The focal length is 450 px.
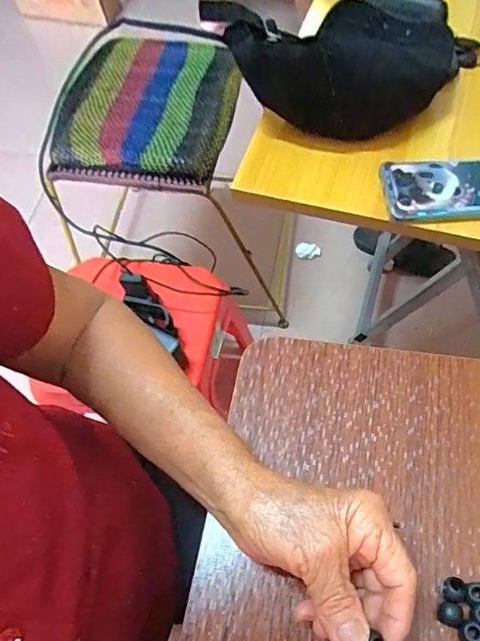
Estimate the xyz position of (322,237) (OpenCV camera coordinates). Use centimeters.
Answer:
(21.8, -18.2, 117.6)

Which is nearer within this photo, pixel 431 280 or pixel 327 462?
pixel 327 462

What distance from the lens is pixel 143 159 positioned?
866mm

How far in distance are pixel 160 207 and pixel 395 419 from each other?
1.16m

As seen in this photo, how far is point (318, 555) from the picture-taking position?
19.8cm

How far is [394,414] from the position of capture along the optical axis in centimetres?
31.6

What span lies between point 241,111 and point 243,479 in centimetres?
80.6

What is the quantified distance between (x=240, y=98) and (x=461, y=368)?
2.360ft

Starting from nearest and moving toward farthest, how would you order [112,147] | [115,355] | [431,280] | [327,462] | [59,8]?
1. [327,462]
2. [115,355]
3. [431,280]
4. [112,147]
5. [59,8]

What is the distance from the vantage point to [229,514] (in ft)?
0.76

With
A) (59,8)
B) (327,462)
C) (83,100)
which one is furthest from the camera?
(59,8)

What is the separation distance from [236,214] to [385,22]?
0.52m

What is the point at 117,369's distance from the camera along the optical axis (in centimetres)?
32.7

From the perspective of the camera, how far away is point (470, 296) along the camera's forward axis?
71.6cm

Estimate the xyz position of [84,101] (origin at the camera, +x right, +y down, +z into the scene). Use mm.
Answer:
(-234, -332, 965)

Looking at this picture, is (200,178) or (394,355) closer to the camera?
(394,355)

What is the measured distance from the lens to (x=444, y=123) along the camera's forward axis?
55.8 centimetres

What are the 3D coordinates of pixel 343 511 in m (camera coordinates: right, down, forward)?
(0.053, 0.100, 0.212)

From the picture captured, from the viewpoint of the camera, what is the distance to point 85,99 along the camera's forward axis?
970mm

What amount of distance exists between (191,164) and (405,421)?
632 mm

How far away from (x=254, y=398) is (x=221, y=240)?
3.354 ft

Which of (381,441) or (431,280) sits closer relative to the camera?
(381,441)

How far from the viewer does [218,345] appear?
734 millimetres
